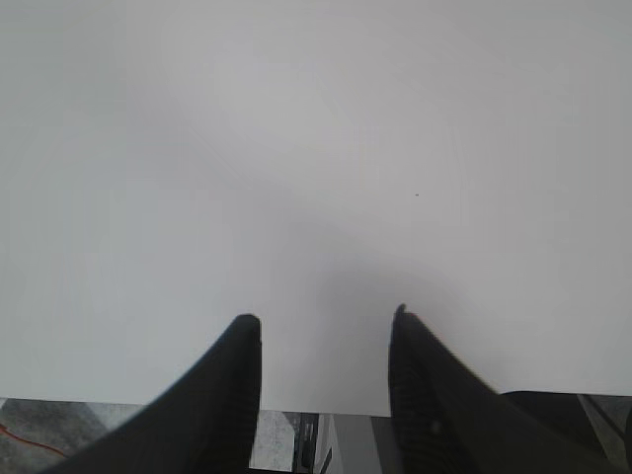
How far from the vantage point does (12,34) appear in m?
0.310

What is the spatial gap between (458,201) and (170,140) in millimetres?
194

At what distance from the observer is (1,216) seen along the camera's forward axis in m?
0.325

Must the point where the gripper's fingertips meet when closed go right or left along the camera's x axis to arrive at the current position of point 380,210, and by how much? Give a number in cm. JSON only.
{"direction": "right", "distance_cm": 4.1}

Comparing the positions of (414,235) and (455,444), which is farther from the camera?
(414,235)

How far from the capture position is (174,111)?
31.6 cm

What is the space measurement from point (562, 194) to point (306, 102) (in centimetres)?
17.9

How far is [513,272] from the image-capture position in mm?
331

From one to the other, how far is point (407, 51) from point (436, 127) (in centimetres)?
5.2

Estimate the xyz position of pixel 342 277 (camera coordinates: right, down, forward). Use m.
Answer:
(0.017, 0.039, 0.331)

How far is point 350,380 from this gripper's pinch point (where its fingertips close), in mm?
235

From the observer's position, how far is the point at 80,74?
1.027 ft

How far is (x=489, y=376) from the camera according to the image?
0.341 meters

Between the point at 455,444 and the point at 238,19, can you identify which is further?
the point at 238,19

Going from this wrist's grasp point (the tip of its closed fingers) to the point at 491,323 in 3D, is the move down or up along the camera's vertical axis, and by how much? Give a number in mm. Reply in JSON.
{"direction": "down", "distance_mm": 39}

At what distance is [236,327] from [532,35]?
0.954 ft

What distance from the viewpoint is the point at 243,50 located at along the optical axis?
0.312 metres

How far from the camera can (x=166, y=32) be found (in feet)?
1.017

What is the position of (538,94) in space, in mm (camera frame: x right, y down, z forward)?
(143, -81, 316)

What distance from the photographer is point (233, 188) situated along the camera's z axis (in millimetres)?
323

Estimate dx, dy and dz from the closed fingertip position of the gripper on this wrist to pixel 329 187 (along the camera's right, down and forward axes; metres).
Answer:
(0.006, -0.054, 0.202)

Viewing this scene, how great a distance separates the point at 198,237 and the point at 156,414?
10.11 inches

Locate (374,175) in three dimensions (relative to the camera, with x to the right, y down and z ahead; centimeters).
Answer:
(3.9, -3.0, 32.2)

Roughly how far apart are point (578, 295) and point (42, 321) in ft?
1.197
